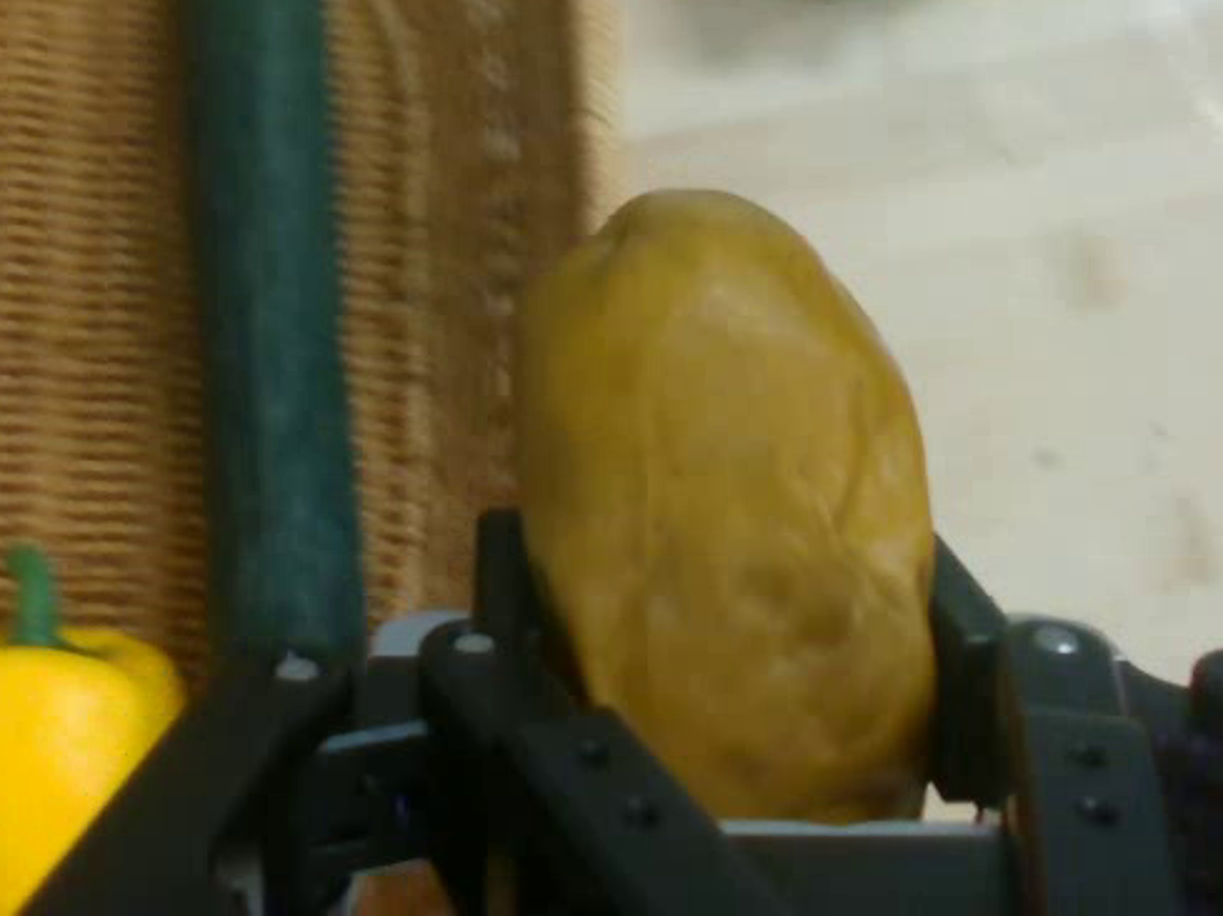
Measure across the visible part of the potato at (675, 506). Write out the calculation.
Real span ≈ 4.1 cm
Edge pixels: (521, 506), (929, 506)
Span in the image = 929 - 521 = 408 px
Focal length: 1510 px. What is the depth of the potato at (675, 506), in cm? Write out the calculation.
Depth = focal length × real span / span in the image = 1510 × 4.1 / 408 = 15.2 cm
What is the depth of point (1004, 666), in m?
0.132
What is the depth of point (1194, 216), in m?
0.382
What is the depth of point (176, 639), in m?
0.363
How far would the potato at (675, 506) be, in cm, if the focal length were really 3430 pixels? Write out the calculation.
Depth = focal length × real span / span in the image = 3430 × 4.1 / 408 = 34.5 cm
